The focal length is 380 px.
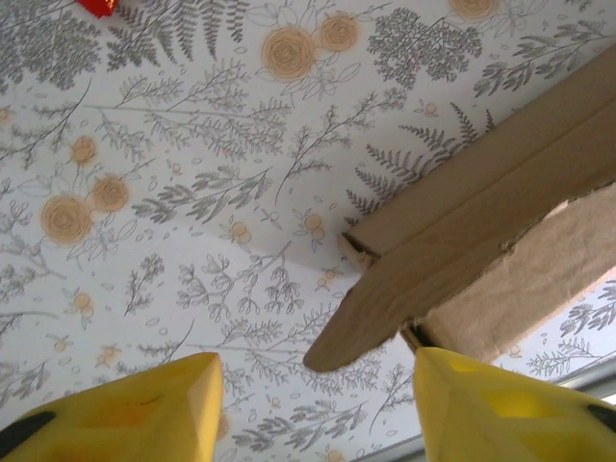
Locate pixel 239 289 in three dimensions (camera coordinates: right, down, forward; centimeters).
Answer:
(-5.7, 4.6, 29.7)

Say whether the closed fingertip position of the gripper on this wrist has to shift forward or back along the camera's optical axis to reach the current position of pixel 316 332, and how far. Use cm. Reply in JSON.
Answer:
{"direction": "forward", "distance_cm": 20.5}

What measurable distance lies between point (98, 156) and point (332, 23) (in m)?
0.207

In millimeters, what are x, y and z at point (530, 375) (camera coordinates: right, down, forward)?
(178, 117, 301)

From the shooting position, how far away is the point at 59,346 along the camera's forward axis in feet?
0.986

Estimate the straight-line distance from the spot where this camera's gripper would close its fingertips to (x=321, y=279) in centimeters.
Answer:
20.2

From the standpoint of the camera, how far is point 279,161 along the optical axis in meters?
0.289

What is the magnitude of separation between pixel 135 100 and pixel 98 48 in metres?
0.048

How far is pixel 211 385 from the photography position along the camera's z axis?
0.085 m

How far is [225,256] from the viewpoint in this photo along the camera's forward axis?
0.968 ft

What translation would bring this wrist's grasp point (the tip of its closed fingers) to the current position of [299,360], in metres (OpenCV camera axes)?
(-0.011, 0.069, 0.207)

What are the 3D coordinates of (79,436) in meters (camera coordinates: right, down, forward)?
(-0.037, 0.033, 0.059)

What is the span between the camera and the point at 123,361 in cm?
30.1

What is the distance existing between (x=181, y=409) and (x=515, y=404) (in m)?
0.063

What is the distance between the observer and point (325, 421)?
0.305m

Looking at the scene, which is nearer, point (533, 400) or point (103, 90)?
point (533, 400)

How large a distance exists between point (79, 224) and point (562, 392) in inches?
12.72

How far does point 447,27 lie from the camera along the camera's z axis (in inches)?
11.10

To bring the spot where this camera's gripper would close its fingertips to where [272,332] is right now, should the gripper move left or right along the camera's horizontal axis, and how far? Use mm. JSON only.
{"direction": "left", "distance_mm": 32}

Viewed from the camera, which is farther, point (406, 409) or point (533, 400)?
point (406, 409)

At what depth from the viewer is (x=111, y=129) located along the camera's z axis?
0.288 metres

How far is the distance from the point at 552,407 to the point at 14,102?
374 mm

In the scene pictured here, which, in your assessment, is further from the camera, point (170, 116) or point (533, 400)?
point (170, 116)

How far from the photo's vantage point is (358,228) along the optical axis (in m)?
0.283

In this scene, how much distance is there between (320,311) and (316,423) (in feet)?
0.307
